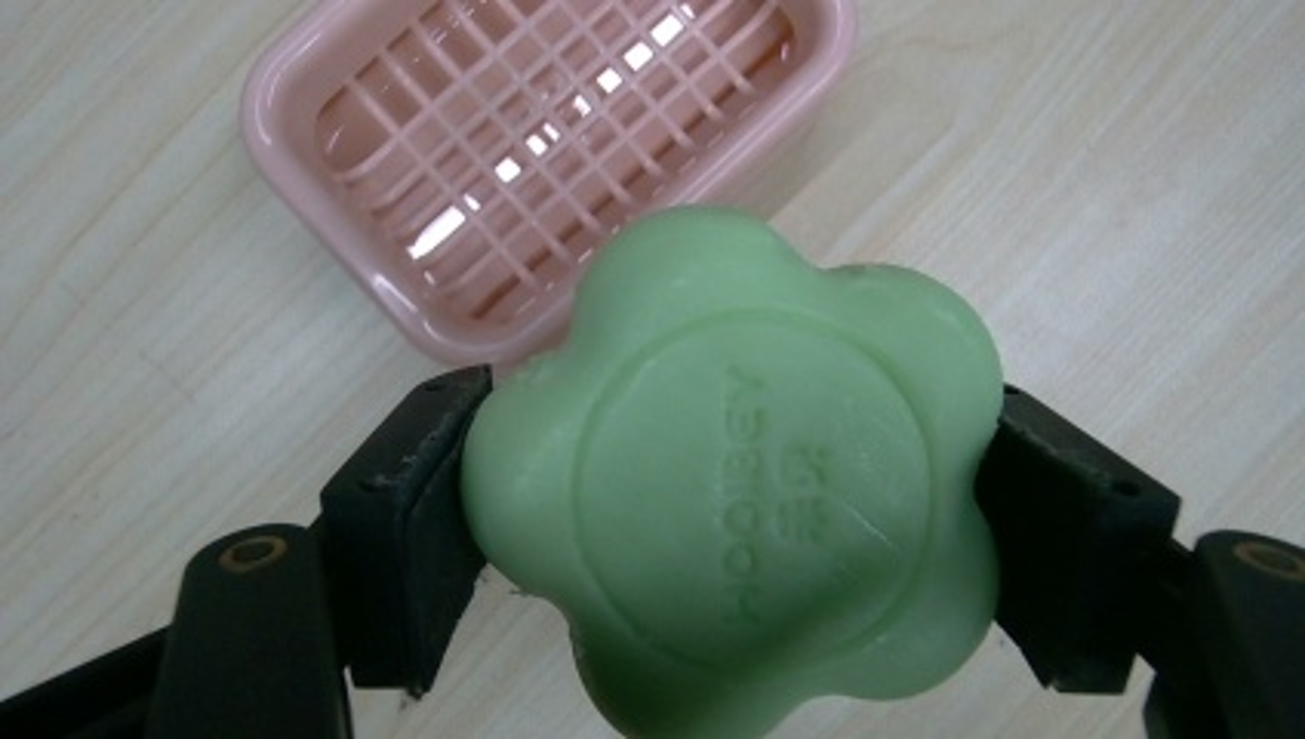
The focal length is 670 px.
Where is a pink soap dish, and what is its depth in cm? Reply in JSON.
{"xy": [472, 130], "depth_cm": 16.0}
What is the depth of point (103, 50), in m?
0.168
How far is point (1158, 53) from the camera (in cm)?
17.9
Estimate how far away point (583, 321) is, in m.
0.074
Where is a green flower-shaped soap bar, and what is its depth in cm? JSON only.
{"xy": [721, 460], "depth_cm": 7.1}
